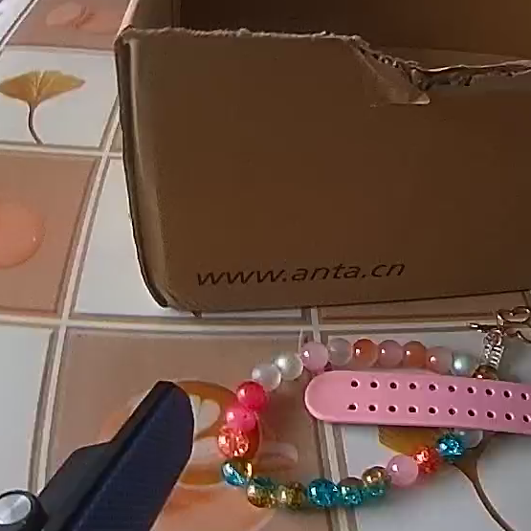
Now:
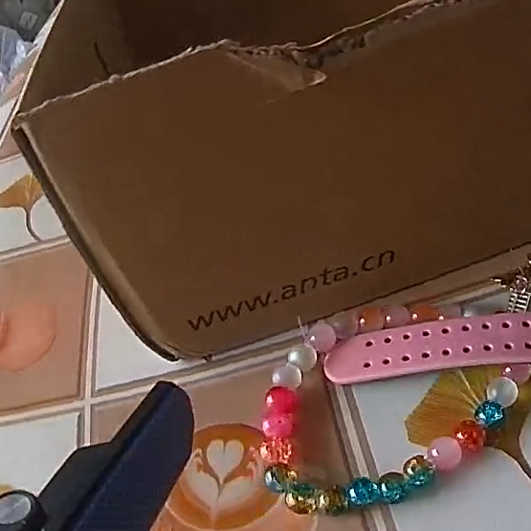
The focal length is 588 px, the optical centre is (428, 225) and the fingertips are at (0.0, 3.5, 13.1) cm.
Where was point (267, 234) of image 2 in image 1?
[309, 219]
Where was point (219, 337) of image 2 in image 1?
[220, 297]
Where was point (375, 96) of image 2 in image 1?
[456, 130]
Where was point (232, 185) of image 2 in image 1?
[301, 166]
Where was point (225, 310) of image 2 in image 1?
[235, 274]
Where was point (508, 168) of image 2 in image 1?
[529, 225]
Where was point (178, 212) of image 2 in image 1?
[242, 175]
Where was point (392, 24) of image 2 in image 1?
[499, 75]
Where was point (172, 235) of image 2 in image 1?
[226, 193]
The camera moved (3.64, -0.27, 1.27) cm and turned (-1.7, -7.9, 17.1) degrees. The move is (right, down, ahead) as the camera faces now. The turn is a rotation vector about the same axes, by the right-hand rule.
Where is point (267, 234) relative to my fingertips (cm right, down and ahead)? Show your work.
Same point in image 1: (309, 219)
Lens distortion: small
With the camera's turn undone = (309, 219) rotated by (1.7, 7.9, -17.1) degrees = (391, 225)
Parallax in x = 391 − 267 = 124 px
Pixels from centre = 391 − 428 = -37 px
Depth = (focal length × move right − pixels from centre × move ahead) ÷ parallax = (588 × 3.64 − (-37) × 1.27) ÷ 124 = (2140.32 − (-46.99)) ÷ 124 = 2187.31 ÷ 124 = 17.6 cm
Right of the camera ≈ -5.0 cm
Down from the camera ≈ 0.3 cm
From the fingertips = (right, down, depth) − fingertips = (-5.0, 0.3, 17.6) − (0.0, 3.5, 13.1) = (-5.0, -3.2, 4.5) cm
Between the fingers? no
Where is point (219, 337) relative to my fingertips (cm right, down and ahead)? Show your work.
Same point in image 1: (220, 297)
Lens distortion: large, but it has little effect on this depth
With the camera's turn undone = (220, 297) rotated by (1.7, 7.9, -17.1) degrees = (333, 321)
Parallax in x = 333 − 219 = 114 px
Pixels from centre = 333 − 428 = -95 px
Depth = (focal length × move right − pixels from centre × move ahead) ÷ parallax = (588 × 3.64 − (-95) × 1.27) ÷ 114 = (2140.32 − (-120.65)) ÷ 114 = 2260.97 ÷ 114 = 19.8 cm
Right of the camera ≈ -7.5 cm
Down from the camera ≈ 4.0 cm
From the fingertips = (right, down, depth) − fingertips = (-7.5, 4.0, 19.8) − (0.0, 3.5, 13.1) = (-7.5, 0.5, 6.7) cm
Between the fingers? no
